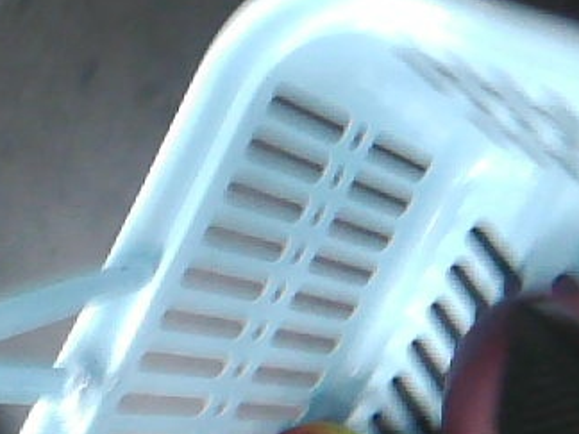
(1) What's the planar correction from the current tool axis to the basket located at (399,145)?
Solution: right by 7.0 cm, down by 5.1 cm
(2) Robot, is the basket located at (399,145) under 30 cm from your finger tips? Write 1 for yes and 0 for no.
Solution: 1
